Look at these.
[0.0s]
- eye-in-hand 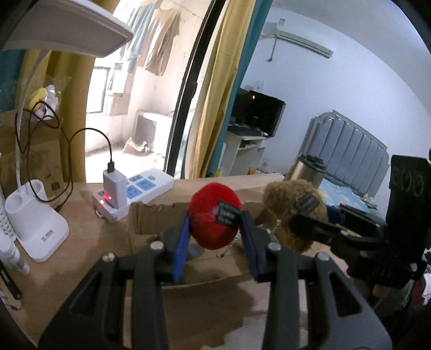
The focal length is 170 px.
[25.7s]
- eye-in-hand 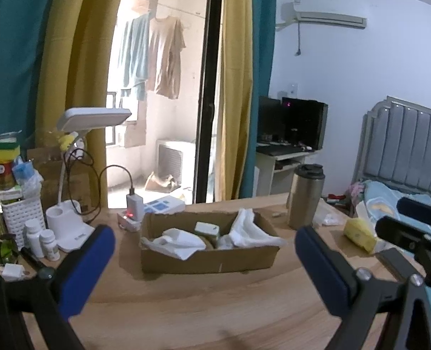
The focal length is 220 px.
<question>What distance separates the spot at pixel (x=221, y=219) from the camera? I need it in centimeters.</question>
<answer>Around 48 centimeters</answer>
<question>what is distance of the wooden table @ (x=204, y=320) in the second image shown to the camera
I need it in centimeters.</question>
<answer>Around 28 centimeters</answer>
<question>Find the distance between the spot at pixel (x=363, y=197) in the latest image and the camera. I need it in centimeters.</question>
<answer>Around 145 centimeters</answer>
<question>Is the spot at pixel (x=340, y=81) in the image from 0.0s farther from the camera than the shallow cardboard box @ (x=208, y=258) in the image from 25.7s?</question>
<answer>Yes</answer>
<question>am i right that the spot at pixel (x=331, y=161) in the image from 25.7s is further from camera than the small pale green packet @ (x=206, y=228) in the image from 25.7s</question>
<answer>Yes</answer>
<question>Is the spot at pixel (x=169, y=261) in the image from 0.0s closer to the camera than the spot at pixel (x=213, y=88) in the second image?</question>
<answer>Yes</answer>
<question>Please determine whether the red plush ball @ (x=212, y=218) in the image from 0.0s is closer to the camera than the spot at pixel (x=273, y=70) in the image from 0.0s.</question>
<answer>Yes</answer>
